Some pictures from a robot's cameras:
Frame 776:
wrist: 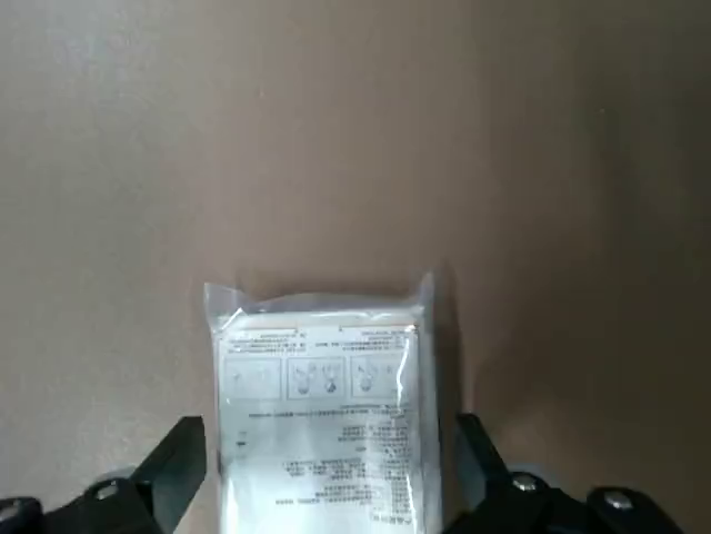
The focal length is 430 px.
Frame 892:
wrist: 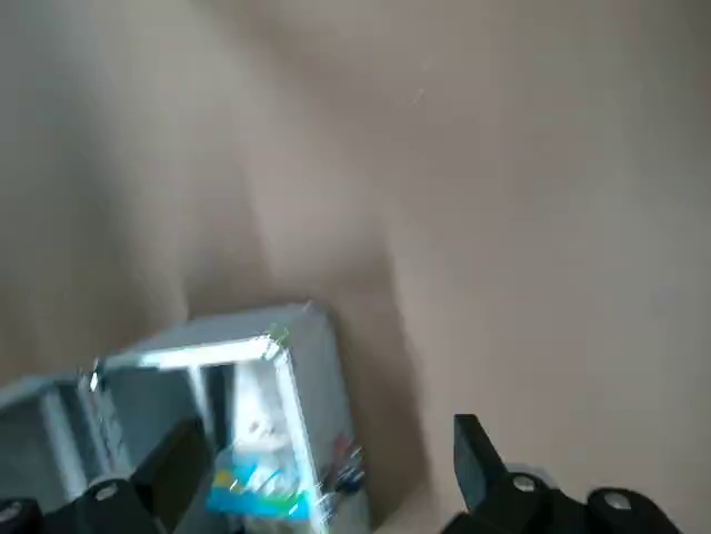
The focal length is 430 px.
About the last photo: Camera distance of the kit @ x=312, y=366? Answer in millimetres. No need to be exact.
Roughly 333 mm from the viewpoint.
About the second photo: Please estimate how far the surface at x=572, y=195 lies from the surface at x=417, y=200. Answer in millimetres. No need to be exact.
Best guess: 124 mm.
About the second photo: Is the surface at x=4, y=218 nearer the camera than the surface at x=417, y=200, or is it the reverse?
It looks like the surface at x=417, y=200 is nearer.
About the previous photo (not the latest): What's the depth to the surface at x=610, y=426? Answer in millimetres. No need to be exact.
Around 152 mm.
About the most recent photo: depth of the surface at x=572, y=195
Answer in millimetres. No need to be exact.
The depth is 344 mm.
